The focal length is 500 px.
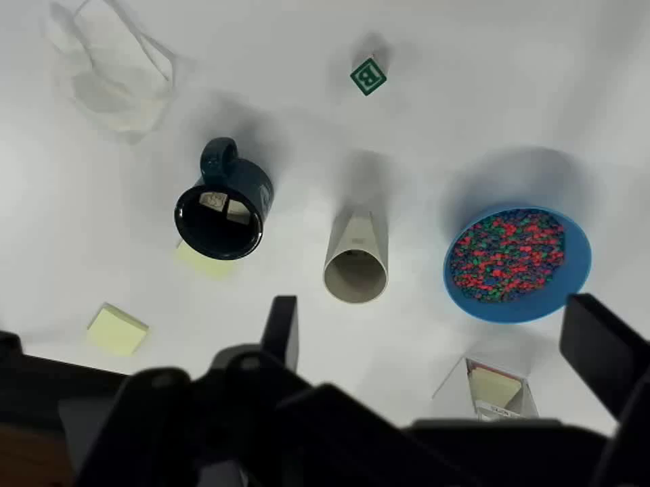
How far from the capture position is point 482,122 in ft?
1.89

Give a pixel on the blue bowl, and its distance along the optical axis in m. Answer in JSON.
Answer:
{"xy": [529, 310], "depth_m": 0.639}

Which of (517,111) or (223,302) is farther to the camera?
(223,302)

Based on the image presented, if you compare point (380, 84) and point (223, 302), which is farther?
point (223, 302)

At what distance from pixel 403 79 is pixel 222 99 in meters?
0.22

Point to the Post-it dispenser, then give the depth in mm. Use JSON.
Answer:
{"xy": [458, 395], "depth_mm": 758}

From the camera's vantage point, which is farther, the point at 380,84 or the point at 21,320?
the point at 21,320

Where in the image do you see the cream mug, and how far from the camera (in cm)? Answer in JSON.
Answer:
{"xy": [356, 271], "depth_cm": 66.3}

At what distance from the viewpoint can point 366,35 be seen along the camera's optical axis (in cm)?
54.3

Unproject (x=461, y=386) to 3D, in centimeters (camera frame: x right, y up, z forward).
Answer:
(21.0, -22.0, 75.5)

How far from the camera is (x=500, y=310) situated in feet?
2.12

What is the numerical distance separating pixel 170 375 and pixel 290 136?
1.742 ft

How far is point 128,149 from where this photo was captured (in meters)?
0.66

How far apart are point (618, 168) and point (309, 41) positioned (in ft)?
1.29

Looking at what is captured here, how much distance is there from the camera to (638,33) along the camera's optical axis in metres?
0.51

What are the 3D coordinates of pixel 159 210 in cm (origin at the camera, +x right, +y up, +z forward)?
(-23.2, 4.6, 70.3)

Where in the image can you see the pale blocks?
(214, 200)

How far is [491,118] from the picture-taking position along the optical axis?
1.875ft

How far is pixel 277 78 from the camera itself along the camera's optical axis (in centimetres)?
58.1

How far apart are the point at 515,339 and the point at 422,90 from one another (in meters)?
0.40

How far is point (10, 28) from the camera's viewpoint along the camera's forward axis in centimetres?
59.5
